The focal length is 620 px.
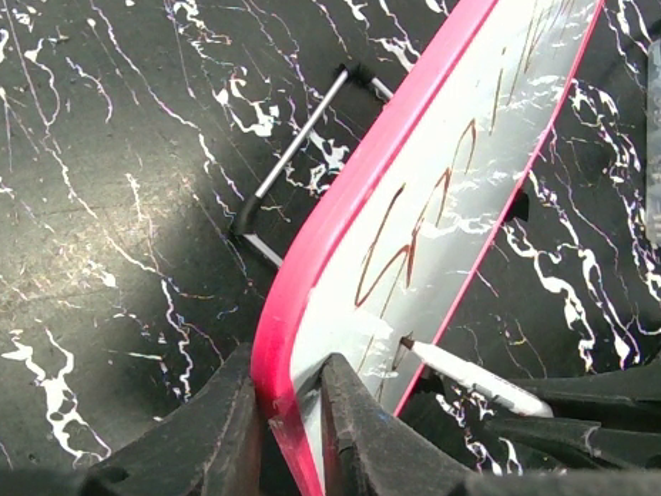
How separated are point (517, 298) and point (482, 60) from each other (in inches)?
12.73

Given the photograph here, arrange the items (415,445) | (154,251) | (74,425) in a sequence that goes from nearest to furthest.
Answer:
(415,445) < (74,425) < (154,251)

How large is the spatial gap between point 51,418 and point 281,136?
8.26 inches

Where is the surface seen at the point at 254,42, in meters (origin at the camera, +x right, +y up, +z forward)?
(-0.048, 0.129, 0.392)

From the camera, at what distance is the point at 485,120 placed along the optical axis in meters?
0.203

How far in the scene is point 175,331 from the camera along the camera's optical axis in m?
0.332

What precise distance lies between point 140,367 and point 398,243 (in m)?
0.207

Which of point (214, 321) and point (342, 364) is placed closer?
point (342, 364)

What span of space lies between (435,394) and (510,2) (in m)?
0.299

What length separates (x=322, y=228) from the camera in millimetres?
105

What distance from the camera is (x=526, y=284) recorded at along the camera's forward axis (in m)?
0.467

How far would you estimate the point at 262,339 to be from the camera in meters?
0.111

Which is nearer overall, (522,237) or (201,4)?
(201,4)

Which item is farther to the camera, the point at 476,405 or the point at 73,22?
the point at 476,405

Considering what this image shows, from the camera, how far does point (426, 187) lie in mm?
165

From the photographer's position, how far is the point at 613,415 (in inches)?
9.57

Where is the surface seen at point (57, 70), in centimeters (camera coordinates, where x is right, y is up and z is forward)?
(-14.7, 9.5, 32.9)

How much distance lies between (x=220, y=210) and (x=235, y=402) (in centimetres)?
26.5

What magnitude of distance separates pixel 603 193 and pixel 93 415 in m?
0.435

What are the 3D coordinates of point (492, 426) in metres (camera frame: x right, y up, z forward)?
(0.074, -0.082, 0.281)

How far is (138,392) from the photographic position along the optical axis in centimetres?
31.6

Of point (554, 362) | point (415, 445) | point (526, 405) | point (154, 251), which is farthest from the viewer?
point (554, 362)

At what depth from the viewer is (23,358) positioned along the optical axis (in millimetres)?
293
